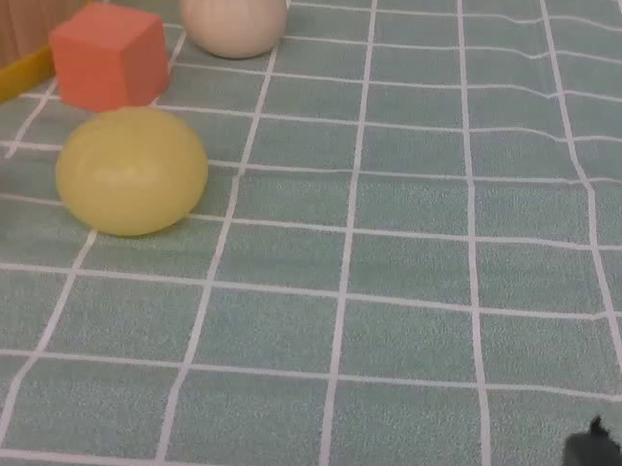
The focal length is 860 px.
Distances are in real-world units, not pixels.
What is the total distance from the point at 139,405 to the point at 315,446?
5.7 centimetres

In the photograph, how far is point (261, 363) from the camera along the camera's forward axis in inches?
11.14

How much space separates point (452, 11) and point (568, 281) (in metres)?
0.213

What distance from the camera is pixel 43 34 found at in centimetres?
40.0

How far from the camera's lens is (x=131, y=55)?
37.9cm

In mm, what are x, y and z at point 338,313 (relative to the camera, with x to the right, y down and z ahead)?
(10, 28, 301)

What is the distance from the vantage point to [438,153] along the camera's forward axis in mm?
376

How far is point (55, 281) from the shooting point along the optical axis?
0.311m

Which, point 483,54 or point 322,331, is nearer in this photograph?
point 322,331

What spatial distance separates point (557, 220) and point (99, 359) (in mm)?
183

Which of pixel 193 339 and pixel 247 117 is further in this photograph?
pixel 247 117

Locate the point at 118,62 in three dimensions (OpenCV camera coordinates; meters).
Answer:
(-0.081, -0.072, 0.375)

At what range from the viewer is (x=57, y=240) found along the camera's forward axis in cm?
32.8

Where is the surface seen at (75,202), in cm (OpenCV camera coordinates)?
(-8.5, -1.1, 31.5)

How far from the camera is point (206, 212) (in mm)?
342

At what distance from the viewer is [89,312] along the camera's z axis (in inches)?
11.80

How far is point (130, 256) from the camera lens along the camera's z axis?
321 mm

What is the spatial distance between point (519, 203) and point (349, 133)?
0.272 feet

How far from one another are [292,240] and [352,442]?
95mm

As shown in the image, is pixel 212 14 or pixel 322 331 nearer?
pixel 322 331

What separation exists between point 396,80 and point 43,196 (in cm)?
17.4
